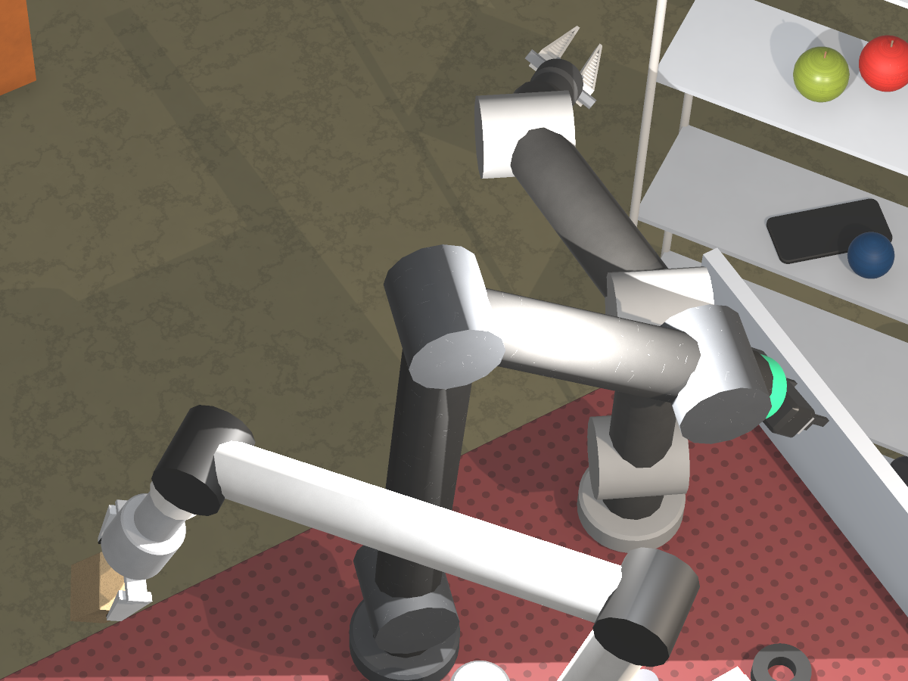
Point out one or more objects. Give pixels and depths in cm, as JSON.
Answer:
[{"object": "box", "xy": [93, 589], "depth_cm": 304.3}]

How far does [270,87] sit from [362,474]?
2.535 feet

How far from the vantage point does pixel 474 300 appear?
282.7 centimetres

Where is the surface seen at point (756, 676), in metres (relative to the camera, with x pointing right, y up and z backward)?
(0.336, -0.373, -3.339)

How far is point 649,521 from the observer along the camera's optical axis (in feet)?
11.260

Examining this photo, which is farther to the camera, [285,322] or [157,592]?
[285,322]

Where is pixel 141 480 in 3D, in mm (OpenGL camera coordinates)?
(-470, -210, -4525)

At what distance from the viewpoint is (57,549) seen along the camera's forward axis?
445.1cm

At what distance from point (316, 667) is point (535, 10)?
1.988 m

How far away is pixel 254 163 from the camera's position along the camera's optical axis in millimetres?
4880

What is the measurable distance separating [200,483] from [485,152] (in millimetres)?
647

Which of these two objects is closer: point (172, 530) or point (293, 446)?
point (172, 530)

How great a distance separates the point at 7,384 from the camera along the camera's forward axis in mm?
4618

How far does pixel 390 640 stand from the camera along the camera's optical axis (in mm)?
3247

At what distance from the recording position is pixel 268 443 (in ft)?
14.994

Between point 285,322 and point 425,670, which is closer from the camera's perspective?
point 425,670

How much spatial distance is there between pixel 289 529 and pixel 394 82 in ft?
2.893

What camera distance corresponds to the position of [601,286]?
3187 millimetres
